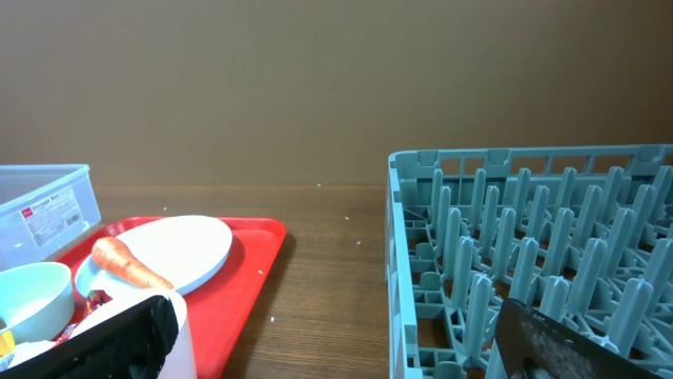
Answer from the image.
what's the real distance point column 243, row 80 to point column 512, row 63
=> It's about 43.4 cm.
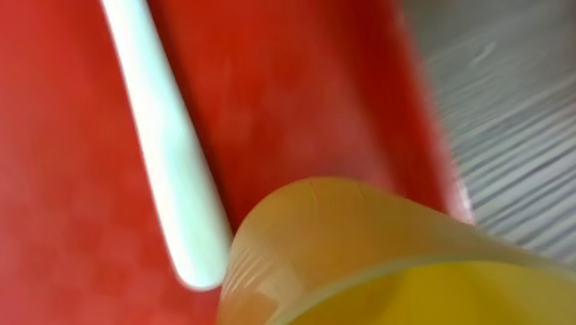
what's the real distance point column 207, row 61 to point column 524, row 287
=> It's about 10.7 cm.
